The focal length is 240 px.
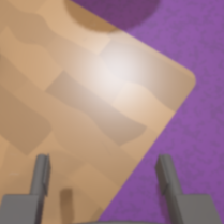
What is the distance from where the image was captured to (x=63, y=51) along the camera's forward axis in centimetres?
19.3

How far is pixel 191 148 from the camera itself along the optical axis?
6.70 inches

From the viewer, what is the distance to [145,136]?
0.17 metres

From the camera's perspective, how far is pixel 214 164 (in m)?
0.17

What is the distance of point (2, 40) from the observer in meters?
0.20

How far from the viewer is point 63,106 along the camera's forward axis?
0.18 metres

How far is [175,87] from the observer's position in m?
0.18
